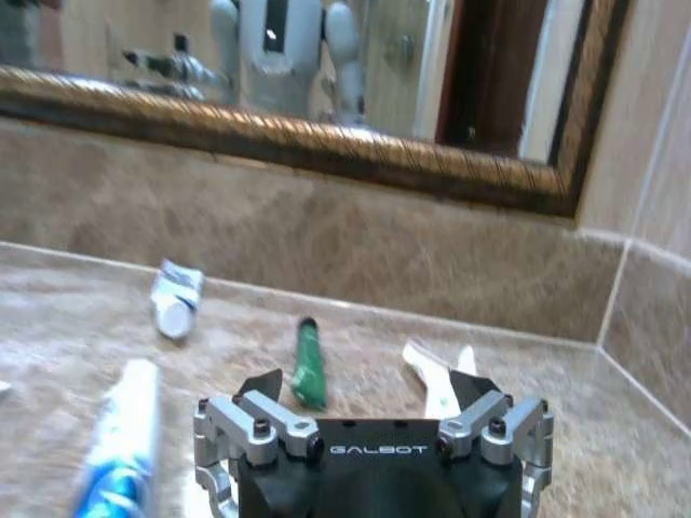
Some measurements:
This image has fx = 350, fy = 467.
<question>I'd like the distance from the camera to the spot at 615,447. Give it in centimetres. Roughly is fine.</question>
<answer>Around 33 cm.</answer>
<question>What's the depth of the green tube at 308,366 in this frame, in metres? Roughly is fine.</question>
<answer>That's 0.33 m.</answer>
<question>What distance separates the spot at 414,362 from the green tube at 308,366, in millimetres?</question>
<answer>About 127 mm, straight-line.</answer>
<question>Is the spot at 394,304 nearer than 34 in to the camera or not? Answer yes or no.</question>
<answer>yes</answer>
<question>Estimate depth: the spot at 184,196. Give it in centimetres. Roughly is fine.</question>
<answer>The depth is 47 cm.</answer>
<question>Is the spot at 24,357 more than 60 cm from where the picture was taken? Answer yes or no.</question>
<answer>no</answer>
